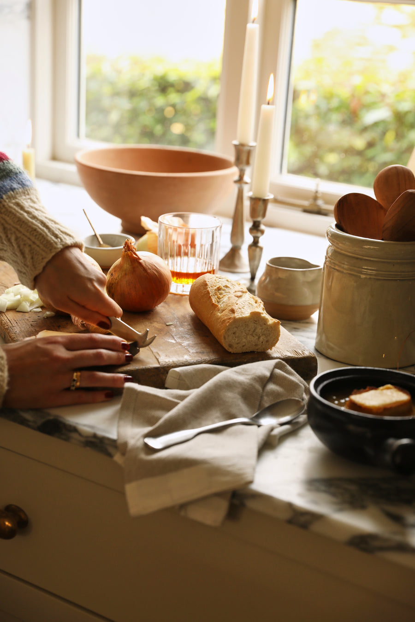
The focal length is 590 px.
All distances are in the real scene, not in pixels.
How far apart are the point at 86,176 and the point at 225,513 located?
0.95 m

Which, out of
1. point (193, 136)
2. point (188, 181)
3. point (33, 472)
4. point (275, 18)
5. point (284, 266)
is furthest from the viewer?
point (193, 136)

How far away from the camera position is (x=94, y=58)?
6.59 feet

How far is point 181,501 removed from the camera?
621 mm

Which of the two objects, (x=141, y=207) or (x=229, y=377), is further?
(x=141, y=207)

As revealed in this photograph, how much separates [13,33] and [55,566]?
5.33 ft

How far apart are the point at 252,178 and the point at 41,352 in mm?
594

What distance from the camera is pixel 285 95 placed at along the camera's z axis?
1.69 meters

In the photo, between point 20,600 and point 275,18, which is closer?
point 20,600

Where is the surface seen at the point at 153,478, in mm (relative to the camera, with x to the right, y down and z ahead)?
(-58, 180, 633)

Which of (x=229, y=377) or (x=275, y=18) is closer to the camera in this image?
(x=229, y=377)

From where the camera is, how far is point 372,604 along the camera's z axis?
2.01 ft

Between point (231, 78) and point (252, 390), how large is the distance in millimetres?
1196

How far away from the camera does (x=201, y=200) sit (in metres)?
1.36

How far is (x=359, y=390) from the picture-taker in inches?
27.5

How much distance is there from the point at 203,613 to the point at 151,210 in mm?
869

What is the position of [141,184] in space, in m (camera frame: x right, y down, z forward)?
(-0.14, -0.28, 1.30)

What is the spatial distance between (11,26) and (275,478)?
5.65 ft

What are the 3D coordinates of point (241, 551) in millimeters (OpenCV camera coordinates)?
(38, 271, 665)

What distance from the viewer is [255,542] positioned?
0.65m

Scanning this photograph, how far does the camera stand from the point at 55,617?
0.87 m

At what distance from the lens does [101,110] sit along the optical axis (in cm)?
204

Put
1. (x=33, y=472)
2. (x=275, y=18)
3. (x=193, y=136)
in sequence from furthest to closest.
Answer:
1. (x=193, y=136)
2. (x=275, y=18)
3. (x=33, y=472)
